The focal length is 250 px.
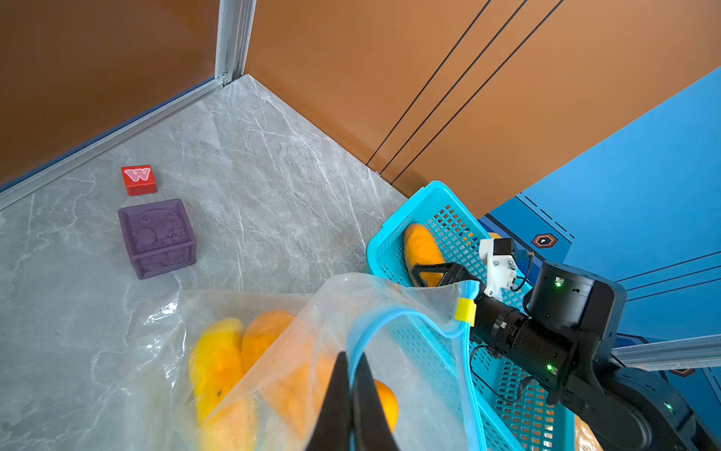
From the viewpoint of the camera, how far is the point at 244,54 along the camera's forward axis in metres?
0.504

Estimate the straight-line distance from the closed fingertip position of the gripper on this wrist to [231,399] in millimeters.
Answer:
194

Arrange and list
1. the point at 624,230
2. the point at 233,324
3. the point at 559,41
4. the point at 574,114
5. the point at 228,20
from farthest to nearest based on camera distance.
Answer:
the point at 624,230 → the point at 228,20 → the point at 574,114 → the point at 559,41 → the point at 233,324

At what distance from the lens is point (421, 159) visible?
1.745ft

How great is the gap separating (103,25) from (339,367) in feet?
1.403

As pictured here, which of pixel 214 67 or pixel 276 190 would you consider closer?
pixel 276 190

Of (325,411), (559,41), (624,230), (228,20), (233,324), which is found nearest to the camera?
(325,411)

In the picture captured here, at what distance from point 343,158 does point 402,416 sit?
0.424 meters

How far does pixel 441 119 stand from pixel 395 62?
12.5 cm

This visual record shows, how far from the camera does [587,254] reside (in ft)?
1.805

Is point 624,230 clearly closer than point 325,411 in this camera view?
No

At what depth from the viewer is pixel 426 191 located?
42.7cm

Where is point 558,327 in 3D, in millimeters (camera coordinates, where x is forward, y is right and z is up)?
(268, 219, -106)

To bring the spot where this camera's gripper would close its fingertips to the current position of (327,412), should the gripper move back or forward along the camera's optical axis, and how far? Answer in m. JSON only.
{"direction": "back", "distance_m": 0.028}

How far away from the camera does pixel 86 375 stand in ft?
0.730

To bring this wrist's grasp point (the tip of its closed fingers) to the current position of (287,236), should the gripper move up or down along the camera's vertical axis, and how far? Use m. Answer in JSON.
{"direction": "up", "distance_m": 0.028}

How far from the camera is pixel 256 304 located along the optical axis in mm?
317

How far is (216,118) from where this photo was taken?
1.383 ft

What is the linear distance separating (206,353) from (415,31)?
48.4cm

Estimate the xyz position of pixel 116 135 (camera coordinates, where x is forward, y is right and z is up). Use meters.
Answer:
(0.349, -0.327, 0.111)

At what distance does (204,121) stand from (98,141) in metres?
0.133

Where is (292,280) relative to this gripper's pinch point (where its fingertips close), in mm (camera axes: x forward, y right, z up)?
(260, -85, -28)

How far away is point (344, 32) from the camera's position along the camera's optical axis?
427 millimetres

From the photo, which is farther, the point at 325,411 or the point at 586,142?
the point at 586,142

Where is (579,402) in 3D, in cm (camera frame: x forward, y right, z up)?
(23.8, 21.4, -16.0)

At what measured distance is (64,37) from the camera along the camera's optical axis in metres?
0.260

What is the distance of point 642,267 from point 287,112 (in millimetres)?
799
